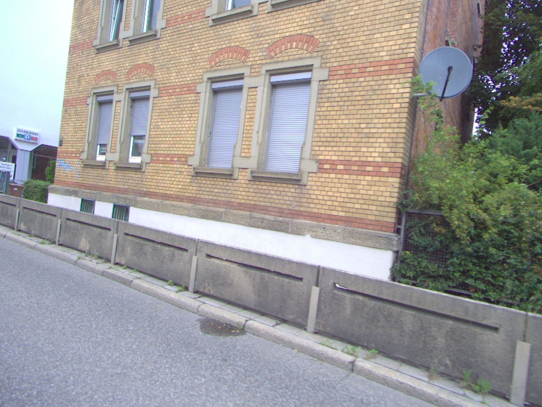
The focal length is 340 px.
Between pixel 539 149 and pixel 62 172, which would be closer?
pixel 539 149

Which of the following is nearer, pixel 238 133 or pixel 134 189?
pixel 238 133

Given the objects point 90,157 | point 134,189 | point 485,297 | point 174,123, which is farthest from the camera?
point 90,157

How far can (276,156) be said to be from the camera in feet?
22.9

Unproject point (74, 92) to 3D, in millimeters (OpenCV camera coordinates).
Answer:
(-6173, -3351, 11418)

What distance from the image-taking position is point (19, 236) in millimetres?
8449

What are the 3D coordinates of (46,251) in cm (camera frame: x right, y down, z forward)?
(-459, 95, 735)

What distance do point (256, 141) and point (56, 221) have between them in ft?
15.7

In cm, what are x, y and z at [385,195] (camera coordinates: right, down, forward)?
(185, -12, 541)

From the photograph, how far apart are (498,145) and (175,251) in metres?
5.70

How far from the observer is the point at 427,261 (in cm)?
503

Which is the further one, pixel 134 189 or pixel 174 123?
pixel 134 189

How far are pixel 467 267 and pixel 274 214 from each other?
3.44 m

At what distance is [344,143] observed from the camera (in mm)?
5912

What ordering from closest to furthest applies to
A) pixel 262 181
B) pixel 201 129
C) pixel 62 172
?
pixel 262 181
pixel 201 129
pixel 62 172

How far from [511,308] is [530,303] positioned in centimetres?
23

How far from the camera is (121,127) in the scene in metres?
9.79

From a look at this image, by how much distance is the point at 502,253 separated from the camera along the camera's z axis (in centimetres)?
444

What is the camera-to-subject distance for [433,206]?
5.14 meters

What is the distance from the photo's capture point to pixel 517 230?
14.4 feet

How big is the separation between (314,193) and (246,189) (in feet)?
5.21

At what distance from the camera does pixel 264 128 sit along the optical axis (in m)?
7.03

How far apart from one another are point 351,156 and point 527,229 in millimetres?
2761
